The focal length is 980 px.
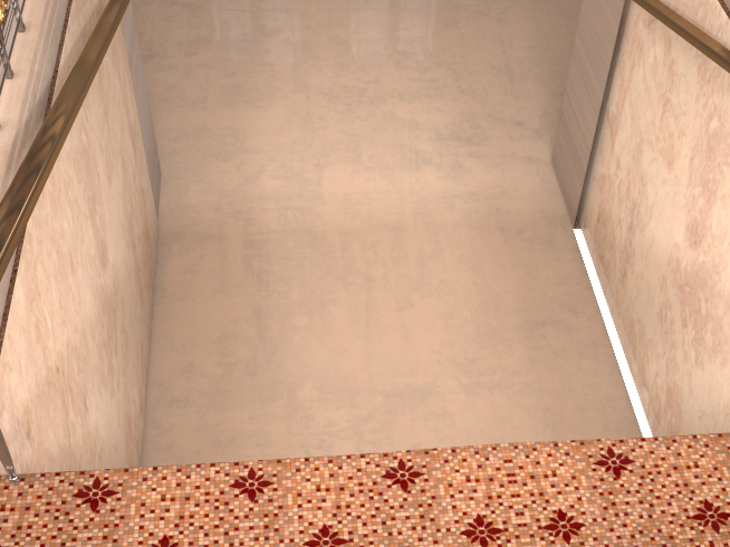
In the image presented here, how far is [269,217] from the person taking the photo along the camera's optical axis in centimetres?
955

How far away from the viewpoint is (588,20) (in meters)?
8.96

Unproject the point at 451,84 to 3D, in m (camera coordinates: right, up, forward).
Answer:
(0.97, 2.07, 11.35)

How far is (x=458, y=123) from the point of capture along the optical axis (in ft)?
35.4

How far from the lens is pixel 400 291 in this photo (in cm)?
881

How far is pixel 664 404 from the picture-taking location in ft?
24.2

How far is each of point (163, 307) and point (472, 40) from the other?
17.9 feet

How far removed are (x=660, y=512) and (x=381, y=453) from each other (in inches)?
42.4

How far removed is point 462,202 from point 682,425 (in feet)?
11.7

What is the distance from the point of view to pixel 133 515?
350 centimetres

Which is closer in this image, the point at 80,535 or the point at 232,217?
the point at 80,535

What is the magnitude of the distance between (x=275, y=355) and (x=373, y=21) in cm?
554

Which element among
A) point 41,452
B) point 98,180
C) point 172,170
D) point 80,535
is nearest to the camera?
point 80,535

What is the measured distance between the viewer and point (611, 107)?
861 centimetres

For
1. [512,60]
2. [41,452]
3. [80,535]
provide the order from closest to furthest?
1. [80,535]
2. [41,452]
3. [512,60]

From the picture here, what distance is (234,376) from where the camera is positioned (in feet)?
26.3

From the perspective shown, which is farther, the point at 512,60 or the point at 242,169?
the point at 512,60

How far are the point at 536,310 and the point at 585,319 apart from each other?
0.44 m

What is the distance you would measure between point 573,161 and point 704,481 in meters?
6.16

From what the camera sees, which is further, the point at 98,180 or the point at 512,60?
the point at 512,60

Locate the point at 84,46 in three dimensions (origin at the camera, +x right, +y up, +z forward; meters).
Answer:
(-1.73, 1.38, 6.49)

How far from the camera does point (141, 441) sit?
741 cm

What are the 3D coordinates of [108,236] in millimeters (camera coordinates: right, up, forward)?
(-1708, 236, 6780)
